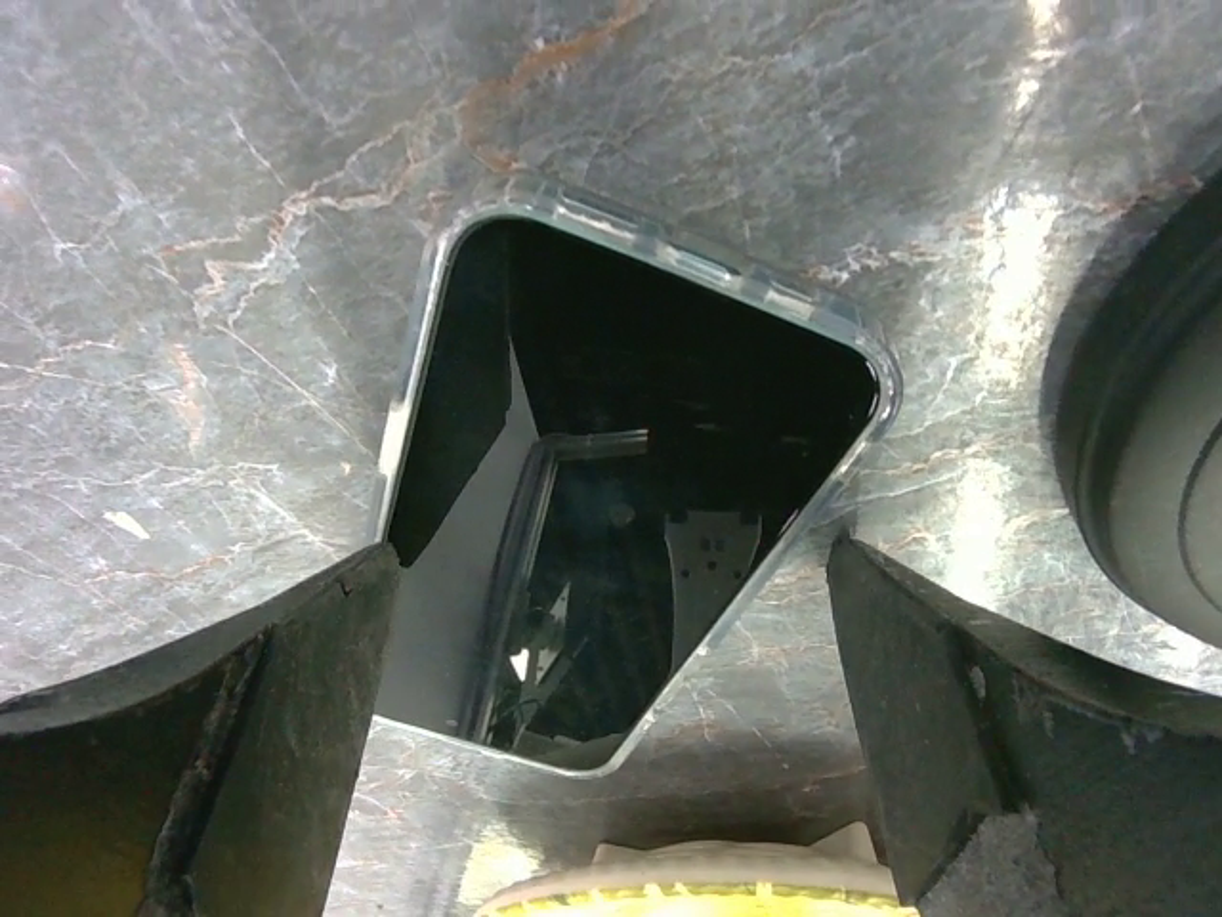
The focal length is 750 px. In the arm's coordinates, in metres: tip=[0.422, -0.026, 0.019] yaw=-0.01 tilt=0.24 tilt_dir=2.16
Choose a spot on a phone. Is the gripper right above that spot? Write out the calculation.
Phone: at (631, 499)
Spot straight below the gripper: (615, 544)
Offset right in the image ~ 0.003 m
Offset up in the image ~ 0.012 m
Image right, in the arm's axes = (cos(yaw), sin(yaw)) = (cos(-0.01), sin(-0.01)) = (1.000, -0.010)
Image up, in the arm's axes = (-sin(yaw), cos(yaw)) = (0.010, 1.000)
Move = offset right * image right + offset up * image up = 0.003 * (1.000, -0.010) + 0.012 * (0.010, 1.000) = (0.003, 0.012) m
Target = tip + move = (0.422, -0.026) + (0.003, 0.012) = (0.425, -0.014) m
Length of the move = sqrt(0.003**2 + 0.012**2) = 0.012 m
Lined up (within 0.02 m)? 0.012 < 0.02, so yes
